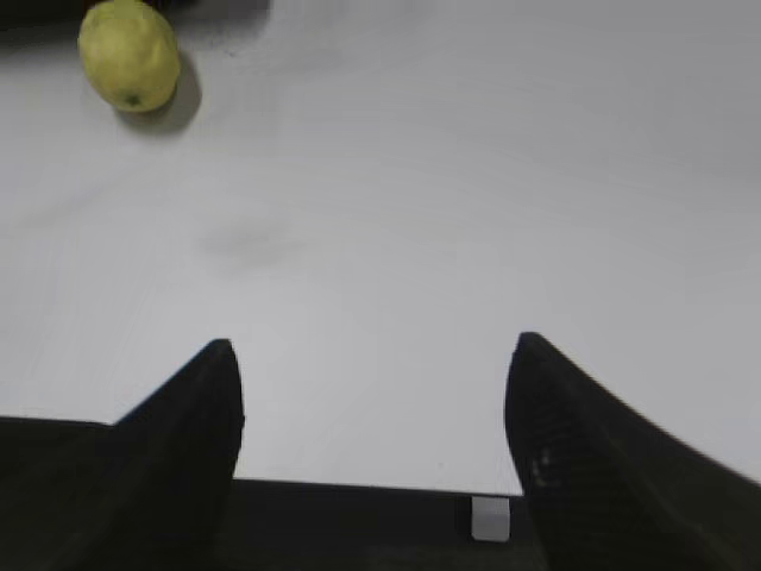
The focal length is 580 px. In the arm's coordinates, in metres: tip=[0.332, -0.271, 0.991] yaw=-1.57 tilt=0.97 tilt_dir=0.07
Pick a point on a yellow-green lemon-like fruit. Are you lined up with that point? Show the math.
Yellow-green lemon-like fruit: pixel (127, 42)
Where the gripper would land if lowered vertically: (414, 520)
Error right in the image ≈ -0.164 m
Error up in the image ≈ 0.271 m
Image right, in the arm's axes = (cos(yaw), sin(yaw)) = (cos(-1.57), sin(-1.57)) = (0.001, -1.000)
Image up, in the arm's axes = (-sin(yaw), cos(yaw)) = (1.000, 0.001)
Move = error right × image right + error up × image up = -0.164 × (0.001, -1.000) + 0.271 × (1.000, 0.001) = (0.271, 0.164) m
Goal = tip + move = (0.332, -0.271) + (0.271, 0.164) = (0.603, -0.107) m
Length of the move = √(0.271² + 0.164²) = 0.317 m
Lined up (within 0.02 m)? 0.317 ≥ 0.02, so no
